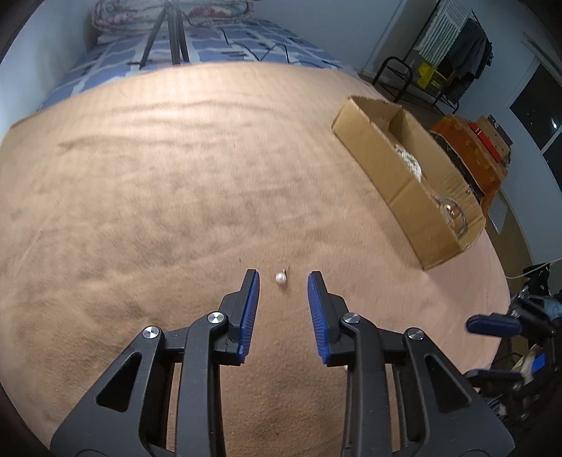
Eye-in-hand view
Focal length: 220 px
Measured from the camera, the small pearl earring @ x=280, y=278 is 0.173 m away.
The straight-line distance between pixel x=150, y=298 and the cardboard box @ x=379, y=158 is 0.284 m.
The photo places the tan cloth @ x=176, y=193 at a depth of 0.189 m.
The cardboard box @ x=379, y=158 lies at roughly 0.243 m from the camera.
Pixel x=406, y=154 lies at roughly 0.319 m from the camera.
